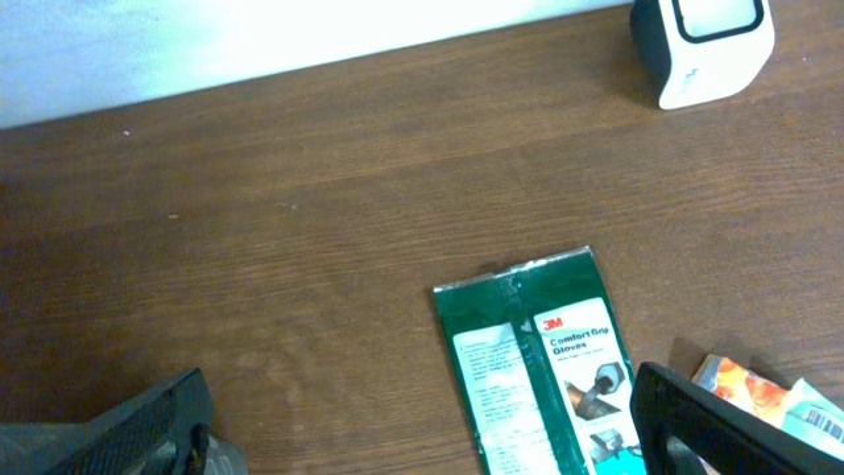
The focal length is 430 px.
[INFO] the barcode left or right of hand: right
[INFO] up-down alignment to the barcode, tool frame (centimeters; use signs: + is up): -17.6
